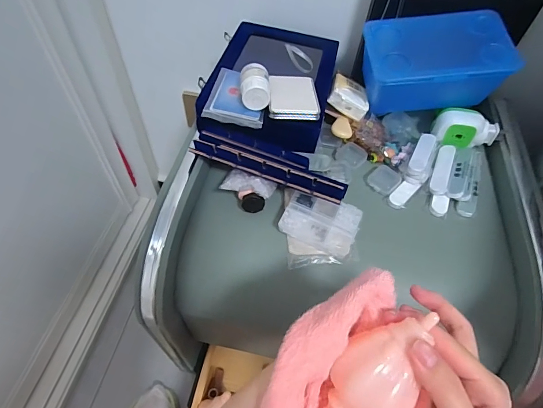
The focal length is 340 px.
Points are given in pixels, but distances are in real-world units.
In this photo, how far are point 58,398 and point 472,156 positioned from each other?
0.86m

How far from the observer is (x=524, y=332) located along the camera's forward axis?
0.35 m

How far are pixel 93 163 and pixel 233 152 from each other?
462 mm

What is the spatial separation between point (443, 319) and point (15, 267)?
2.191 feet

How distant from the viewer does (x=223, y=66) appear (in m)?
0.45

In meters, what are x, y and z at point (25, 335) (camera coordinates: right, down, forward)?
(-0.456, 0.244, 0.635)

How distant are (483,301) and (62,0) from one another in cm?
69.7

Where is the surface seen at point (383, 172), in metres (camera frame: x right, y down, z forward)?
(0.143, -0.039, 0.437)

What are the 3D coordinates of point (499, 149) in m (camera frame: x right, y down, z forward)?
(0.310, -0.074, 0.465)

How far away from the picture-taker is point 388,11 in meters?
0.45

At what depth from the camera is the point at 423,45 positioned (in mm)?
416

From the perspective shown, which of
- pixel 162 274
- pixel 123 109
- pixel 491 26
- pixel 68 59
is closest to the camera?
pixel 162 274

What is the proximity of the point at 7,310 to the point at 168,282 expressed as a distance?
41.2cm

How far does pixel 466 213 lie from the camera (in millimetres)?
416

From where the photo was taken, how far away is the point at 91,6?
1.718 feet

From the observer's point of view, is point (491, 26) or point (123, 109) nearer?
point (491, 26)

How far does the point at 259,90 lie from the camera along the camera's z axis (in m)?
0.37

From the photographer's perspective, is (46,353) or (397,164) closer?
(397,164)

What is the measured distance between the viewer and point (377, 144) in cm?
43.6

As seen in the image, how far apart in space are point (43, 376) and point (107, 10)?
708 mm

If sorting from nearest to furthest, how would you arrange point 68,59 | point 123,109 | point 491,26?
1. point 491,26
2. point 68,59
3. point 123,109

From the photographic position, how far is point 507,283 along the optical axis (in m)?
0.38

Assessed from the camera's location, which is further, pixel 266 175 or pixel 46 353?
pixel 46 353
